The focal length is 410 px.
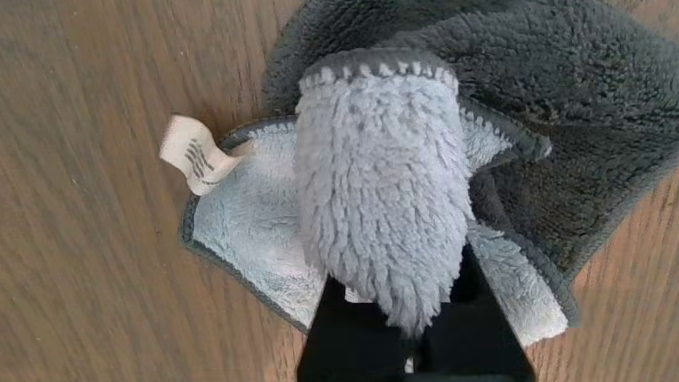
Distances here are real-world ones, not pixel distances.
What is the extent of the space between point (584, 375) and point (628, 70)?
0.13m

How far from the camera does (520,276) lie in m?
0.12

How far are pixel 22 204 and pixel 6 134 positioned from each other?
29 mm

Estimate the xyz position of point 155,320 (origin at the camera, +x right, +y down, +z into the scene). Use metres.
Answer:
(-0.083, 0.059, 0.186)

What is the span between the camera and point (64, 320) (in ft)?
0.63

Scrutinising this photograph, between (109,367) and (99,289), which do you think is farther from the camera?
(109,367)

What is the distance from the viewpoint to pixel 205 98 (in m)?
0.14

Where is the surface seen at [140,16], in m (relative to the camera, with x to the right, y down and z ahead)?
(-0.062, -0.054, 0.131)

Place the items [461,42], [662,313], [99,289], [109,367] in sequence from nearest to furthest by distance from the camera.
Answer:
[461,42] < [662,313] < [99,289] < [109,367]

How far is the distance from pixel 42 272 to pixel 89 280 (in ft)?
0.07

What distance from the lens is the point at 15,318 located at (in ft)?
0.64

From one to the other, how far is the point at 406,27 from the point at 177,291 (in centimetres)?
14.0

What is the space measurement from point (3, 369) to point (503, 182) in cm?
25.4

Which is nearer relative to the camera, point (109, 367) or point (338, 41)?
point (338, 41)

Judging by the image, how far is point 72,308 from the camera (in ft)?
0.62

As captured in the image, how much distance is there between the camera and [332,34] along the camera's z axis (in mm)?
128

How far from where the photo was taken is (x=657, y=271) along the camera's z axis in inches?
5.79

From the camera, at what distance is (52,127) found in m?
0.15

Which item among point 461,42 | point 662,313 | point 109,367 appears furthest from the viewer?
point 109,367

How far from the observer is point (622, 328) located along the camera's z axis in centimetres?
16.0

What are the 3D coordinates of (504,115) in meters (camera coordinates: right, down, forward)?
(0.052, -0.024, 0.126)

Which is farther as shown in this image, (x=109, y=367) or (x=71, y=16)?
(x=109, y=367)

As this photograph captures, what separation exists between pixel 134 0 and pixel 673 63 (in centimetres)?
16.3
